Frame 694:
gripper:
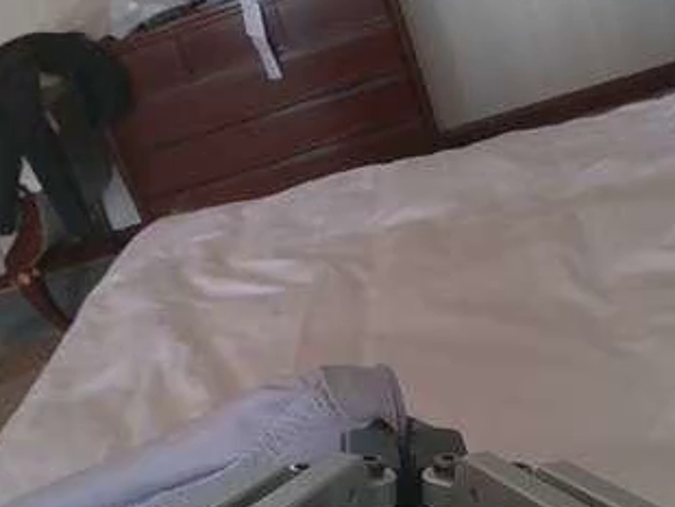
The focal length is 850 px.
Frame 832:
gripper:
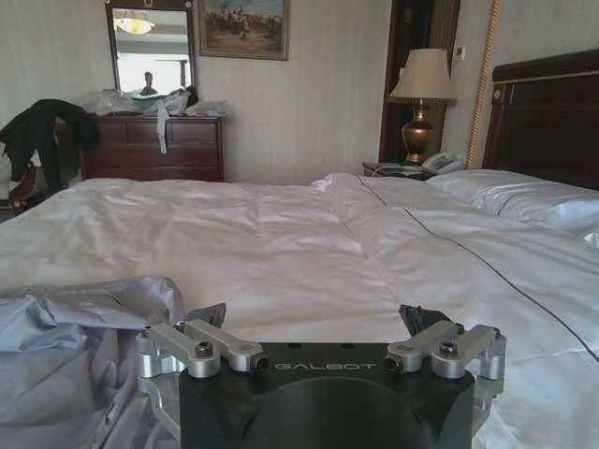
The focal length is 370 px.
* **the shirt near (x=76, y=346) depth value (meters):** 0.53
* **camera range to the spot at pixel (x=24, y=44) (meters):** 3.11
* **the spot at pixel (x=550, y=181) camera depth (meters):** 1.54
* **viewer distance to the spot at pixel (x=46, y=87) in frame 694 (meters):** 2.83
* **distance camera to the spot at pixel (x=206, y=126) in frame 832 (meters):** 3.06
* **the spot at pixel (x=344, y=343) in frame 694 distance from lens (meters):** 1.02
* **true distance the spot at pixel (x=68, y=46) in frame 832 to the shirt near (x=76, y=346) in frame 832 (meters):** 3.56
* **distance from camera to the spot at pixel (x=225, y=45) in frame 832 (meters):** 3.31
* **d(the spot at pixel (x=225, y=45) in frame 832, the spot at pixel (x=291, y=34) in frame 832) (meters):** 0.62
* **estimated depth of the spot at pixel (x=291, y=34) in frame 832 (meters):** 3.38
